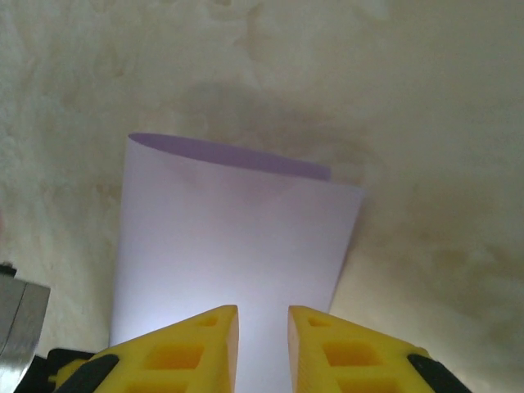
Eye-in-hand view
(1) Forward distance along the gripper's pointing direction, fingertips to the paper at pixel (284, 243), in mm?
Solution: 28 millimetres or so.
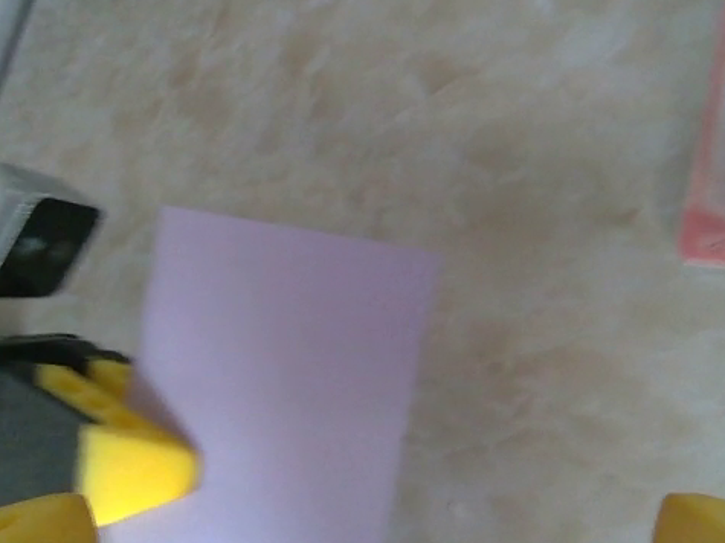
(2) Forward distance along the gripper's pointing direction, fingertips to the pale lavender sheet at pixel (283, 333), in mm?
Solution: 108 millimetres or so.
